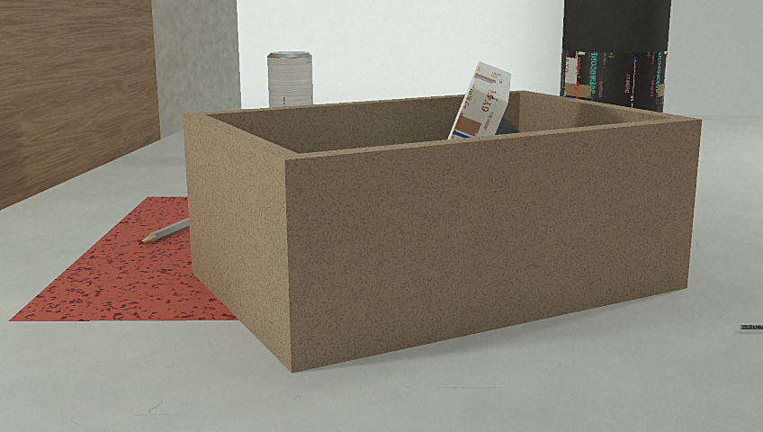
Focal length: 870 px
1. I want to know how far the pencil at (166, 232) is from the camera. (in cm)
Roughly 74.0 centimetres.
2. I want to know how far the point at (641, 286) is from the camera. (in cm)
Roughly 59.5 centimetres.
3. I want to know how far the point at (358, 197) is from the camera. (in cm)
Roughly 47.7 centimetres.
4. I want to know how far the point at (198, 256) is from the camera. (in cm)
Roughly 63.3 centimetres.
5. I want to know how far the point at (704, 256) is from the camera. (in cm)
Roughly 69.1 centimetres.
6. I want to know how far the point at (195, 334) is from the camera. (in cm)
Roughly 53.8 centimetres.
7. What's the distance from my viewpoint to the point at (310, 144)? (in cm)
Roughly 66.2 centimetres.
